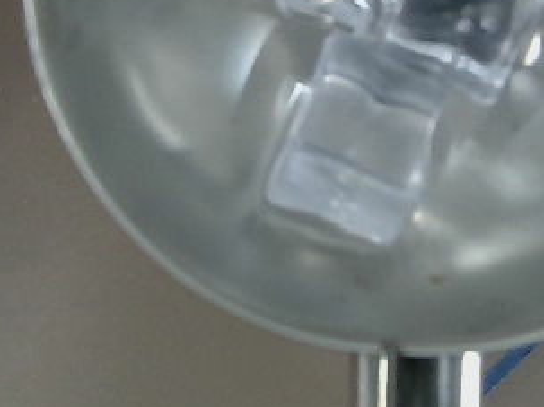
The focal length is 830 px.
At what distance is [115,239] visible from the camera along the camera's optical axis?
0.346 meters

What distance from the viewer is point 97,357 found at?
14.70 inches

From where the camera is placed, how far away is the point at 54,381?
376mm

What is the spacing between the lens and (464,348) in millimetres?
121

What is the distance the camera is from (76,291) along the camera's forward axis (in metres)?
0.356

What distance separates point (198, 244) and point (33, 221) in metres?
0.205

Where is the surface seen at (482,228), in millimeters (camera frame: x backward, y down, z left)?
(-148, 5, -38)

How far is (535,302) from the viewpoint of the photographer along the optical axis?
0.447ft

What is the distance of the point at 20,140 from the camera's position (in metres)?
0.322

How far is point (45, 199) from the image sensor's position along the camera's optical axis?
1.098 feet

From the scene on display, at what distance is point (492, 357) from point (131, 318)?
170 mm

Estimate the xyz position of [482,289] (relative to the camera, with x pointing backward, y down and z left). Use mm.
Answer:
(-137, 14, -35)

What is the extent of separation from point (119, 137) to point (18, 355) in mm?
237

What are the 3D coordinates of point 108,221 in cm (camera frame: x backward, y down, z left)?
(-34.2, 0.7, 6.6)

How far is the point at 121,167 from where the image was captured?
0.157 metres
